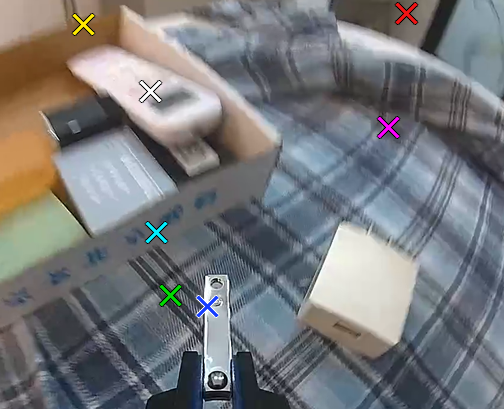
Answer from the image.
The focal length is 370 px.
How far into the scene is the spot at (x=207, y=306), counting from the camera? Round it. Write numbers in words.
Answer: fourteen centimetres
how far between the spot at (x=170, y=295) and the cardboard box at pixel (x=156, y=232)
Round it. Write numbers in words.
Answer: three centimetres
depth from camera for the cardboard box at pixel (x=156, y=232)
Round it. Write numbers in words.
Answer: sixteen centimetres
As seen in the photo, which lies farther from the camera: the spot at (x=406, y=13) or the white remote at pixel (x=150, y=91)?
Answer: the spot at (x=406, y=13)
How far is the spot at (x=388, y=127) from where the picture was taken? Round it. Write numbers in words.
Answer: twenty-eight centimetres
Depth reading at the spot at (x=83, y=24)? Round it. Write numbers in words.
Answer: twenty-three centimetres
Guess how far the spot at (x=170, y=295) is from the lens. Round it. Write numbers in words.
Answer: sixteen centimetres
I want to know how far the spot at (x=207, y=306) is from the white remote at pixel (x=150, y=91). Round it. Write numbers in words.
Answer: thirteen centimetres
